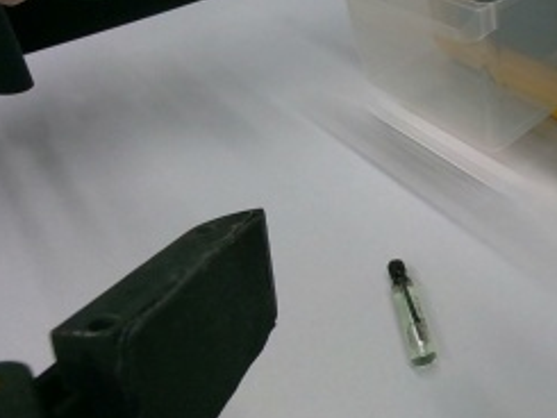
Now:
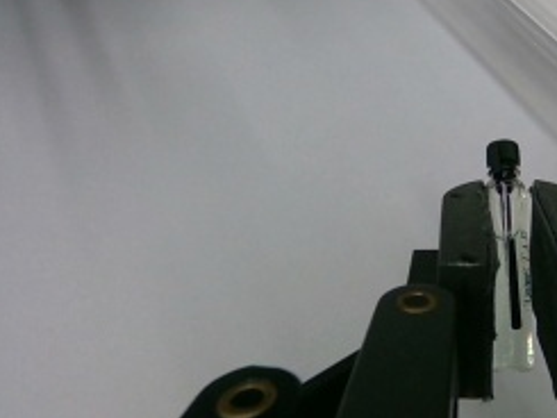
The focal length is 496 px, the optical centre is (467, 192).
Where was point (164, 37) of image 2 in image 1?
[132, 180]
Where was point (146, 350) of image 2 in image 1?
hidden
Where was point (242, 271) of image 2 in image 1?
hidden
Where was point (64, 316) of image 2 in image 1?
hidden
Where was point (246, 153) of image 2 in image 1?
hidden
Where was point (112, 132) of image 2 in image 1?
[90, 249]
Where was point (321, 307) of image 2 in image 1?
[274, 338]
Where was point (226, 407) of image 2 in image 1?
on the gripper
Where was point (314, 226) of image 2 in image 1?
hidden
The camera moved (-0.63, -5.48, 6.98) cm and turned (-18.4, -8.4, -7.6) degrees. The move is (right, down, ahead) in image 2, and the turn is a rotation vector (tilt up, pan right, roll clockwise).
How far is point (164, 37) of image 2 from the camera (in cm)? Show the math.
In image 1: (132, 180)
Lens distortion: small
Without the rotation = (132, 180) rotated by (18.4, 8.4, 7.6) degrees = (224, -18)
Shift in x = 224 − 164 = 60 px
Pixels from centre = 224 − 467 = -243 px
Depth = (focal length × move right − pixels from centre × move ahead) ÷ shift = (496 × (-0.63) − (-243) × 6.98) ÷ 60 = (-312.48 − (-1696.14)) ÷ 60 = 1383.66 ÷ 60 = 23.1 cm
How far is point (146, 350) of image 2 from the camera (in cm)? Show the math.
In image 1: hidden, so can't triangulate
Estimated depth ≈ 15.7 cm
